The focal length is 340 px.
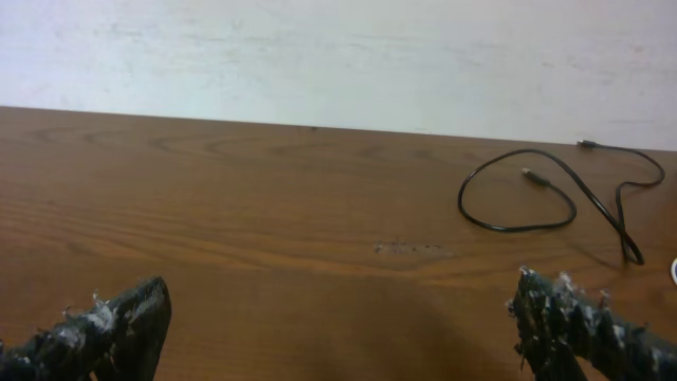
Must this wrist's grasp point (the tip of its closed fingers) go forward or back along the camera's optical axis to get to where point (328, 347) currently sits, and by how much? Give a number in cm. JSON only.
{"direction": "forward", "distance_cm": 16.7}

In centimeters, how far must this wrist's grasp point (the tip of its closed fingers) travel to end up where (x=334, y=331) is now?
19.6

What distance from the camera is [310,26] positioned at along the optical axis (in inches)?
21.02

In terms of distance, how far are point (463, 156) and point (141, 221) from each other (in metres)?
0.459

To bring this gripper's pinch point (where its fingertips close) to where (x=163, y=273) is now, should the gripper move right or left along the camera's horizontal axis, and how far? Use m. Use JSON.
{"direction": "left", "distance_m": 0.159}

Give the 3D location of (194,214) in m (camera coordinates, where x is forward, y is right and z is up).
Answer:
(0.394, -0.162, -0.029)

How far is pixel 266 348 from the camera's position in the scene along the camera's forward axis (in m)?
0.260

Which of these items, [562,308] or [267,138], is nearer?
[562,308]

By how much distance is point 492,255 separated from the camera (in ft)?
1.163

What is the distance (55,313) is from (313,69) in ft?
1.505

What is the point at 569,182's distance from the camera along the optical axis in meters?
0.488

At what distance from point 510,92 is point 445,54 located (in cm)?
12.8

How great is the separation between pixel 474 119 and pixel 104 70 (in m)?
0.650

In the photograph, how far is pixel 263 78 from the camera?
1.908 ft

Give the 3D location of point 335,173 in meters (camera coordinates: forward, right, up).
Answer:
(0.483, 0.001, 0.022)

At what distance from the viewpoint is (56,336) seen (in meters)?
0.064

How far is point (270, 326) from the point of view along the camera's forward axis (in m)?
0.275

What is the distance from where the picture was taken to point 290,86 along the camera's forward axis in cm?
58.5

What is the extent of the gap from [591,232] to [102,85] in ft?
2.566

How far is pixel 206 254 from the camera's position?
0.341 meters

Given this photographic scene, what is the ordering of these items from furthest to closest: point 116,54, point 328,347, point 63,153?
point 116,54, point 63,153, point 328,347

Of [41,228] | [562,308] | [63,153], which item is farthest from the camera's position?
[63,153]

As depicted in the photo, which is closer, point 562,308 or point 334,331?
point 562,308

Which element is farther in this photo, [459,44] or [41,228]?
[459,44]

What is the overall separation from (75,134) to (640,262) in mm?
786

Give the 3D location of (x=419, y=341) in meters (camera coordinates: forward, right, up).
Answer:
(0.269, 0.066, -0.120)

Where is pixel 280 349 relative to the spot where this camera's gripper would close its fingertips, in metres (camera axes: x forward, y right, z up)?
(0.164, -0.041, -0.087)
